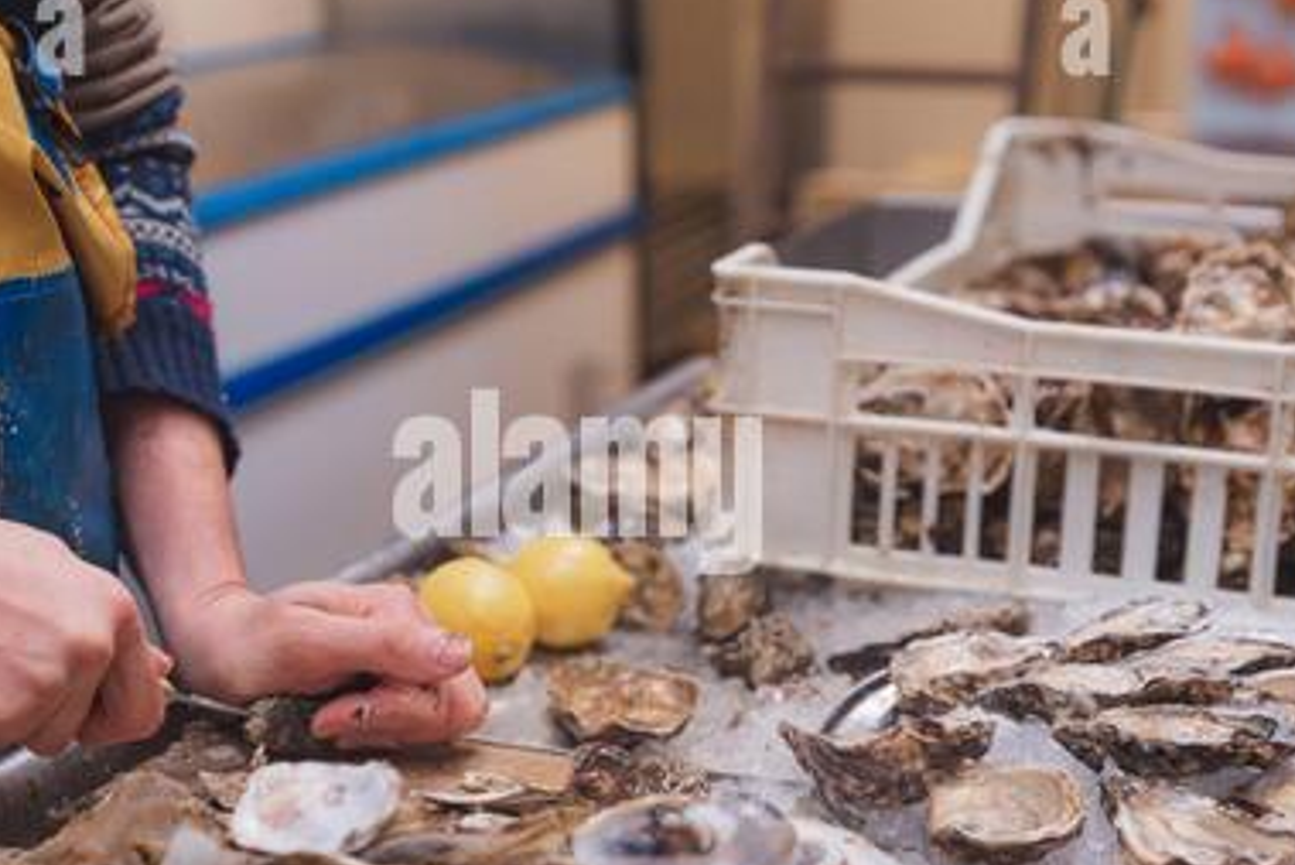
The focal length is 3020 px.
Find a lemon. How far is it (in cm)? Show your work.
Location: (572, 589)
Edge pixels: (534, 541), (606, 634)
Size in the image = sqrt((606 - 534)**2 + (634 - 541)**2) = 118 px
Actual size ~ 5.3 cm
Depth = focal length * actual size / size in the image = 3020 * 5.3 / 118 = 135.6 cm
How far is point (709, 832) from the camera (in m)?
1.065
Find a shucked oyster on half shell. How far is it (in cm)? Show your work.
Location: (1173, 740)
Edge pixels: (1054, 733), (1293, 743)
Size in the image = sqrt((1293 - 1054)**2 + (743 - 733)**2) = 239 px
Actual size ~ 9.0 cm
Depth = focal length * actual size / size in the image = 3020 * 9.0 / 239 = 113.7 cm
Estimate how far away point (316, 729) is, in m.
1.217
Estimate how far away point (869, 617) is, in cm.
138.3
